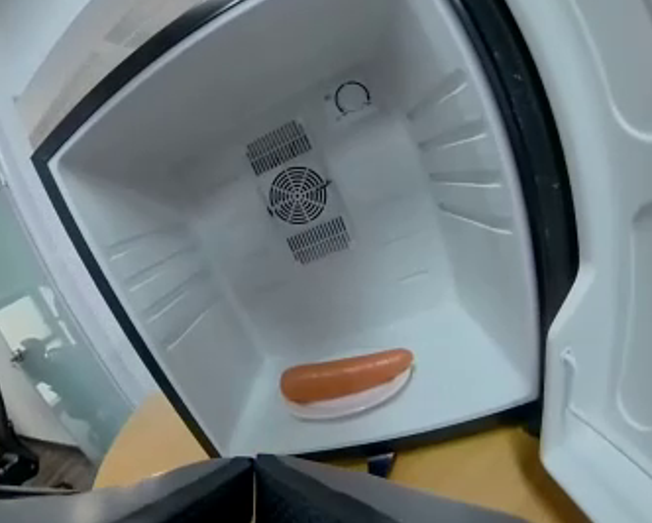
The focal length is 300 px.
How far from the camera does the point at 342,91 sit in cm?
39.3

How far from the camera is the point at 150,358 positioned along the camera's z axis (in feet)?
0.914

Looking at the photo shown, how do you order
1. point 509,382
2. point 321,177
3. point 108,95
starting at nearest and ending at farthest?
point 108,95, point 509,382, point 321,177

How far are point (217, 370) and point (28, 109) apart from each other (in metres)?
1.702

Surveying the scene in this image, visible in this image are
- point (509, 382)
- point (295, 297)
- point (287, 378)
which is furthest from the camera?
point (295, 297)

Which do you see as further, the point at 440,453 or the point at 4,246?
the point at 4,246

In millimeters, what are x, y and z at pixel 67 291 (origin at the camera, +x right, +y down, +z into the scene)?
(-1043, 91, 921)

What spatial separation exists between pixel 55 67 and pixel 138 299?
1.500 metres

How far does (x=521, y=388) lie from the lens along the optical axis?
0.274 m

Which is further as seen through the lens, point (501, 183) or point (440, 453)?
point (440, 453)

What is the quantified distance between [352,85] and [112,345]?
1.296 m

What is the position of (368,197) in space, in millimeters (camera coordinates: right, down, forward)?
(61, -91, 431)

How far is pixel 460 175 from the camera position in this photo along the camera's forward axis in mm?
301

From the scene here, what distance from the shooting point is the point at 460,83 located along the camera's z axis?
8.66 inches

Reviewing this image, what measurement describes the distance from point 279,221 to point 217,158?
13.4 cm

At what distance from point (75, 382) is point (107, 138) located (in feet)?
4.941

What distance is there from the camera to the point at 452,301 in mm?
461

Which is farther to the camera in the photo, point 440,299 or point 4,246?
point 4,246

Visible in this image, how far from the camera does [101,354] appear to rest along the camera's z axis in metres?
0.985

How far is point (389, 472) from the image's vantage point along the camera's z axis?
287 millimetres

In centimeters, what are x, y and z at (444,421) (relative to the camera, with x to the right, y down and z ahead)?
(13.0, 15.9, 27.9)

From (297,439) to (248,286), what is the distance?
0.254m

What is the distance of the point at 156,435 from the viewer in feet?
1.570
